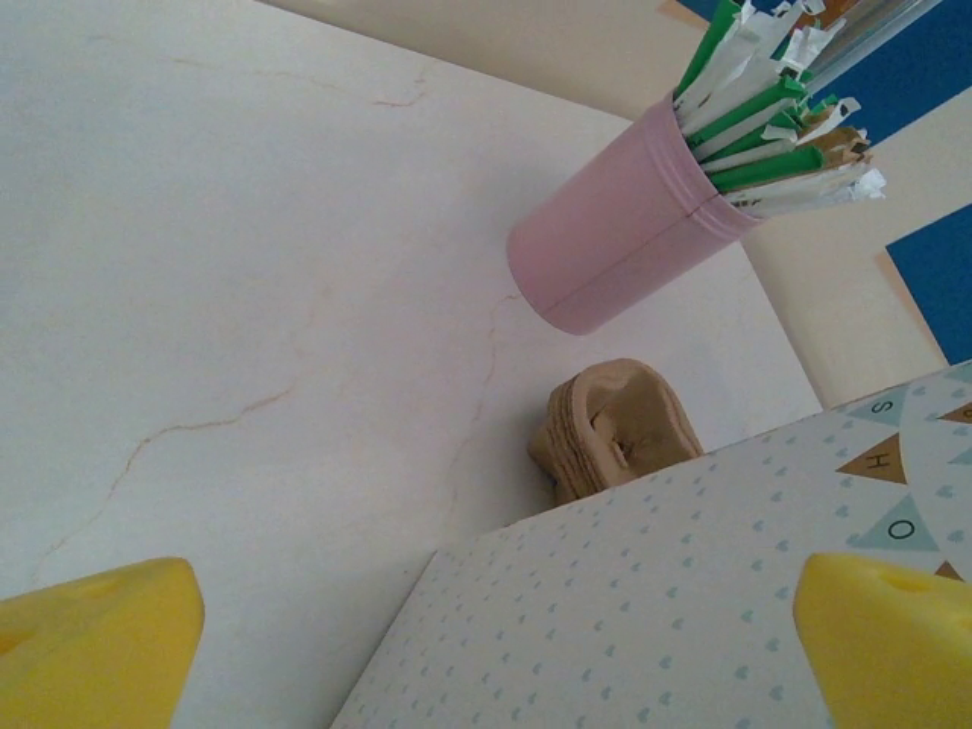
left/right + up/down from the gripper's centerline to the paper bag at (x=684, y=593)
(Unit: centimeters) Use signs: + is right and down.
[+5.0, +5.0]

